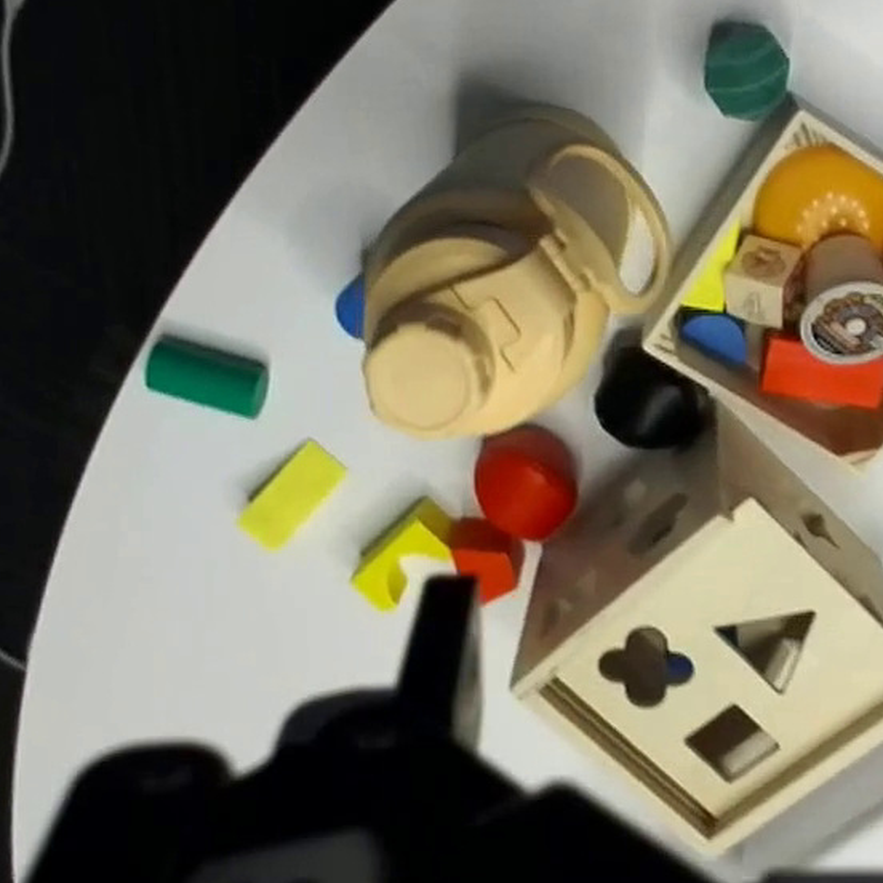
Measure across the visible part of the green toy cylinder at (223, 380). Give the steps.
Physical size ≈ 6.6 cm
Opposite edges: (148, 358), (266, 393)
Apparent size = √((266 - 148)² + (393 - 358)²) = 123 px
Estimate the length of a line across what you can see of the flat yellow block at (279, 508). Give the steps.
Physical size ≈ 7.0 cm
Opposite edges: (252, 538), (329, 455)
Apparent size = √((329 - 252)² + (538 - 455)²) = 113 px
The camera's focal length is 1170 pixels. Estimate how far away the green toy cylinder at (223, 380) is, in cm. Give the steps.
Depth = focal length · physical size / apparent size = 1170 · 6.6 / 123 = 62.8 cm
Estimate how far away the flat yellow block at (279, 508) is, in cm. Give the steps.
Depth = focal length · physical size / apparent size = 1170 · 7.0 / 113 = 72.5 cm
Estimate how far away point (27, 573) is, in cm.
165.9
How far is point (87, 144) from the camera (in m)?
1.398
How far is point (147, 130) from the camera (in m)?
1.384
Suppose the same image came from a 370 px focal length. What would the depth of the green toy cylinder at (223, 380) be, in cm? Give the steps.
Depth = focal length · physical size / apparent size = 370 · 6.6 / 123 = 19.9 cm
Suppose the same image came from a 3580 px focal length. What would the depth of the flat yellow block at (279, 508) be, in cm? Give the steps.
Depth = focal length · physical size / apparent size = 3580 · 7.0 / 113 = 221.8 cm
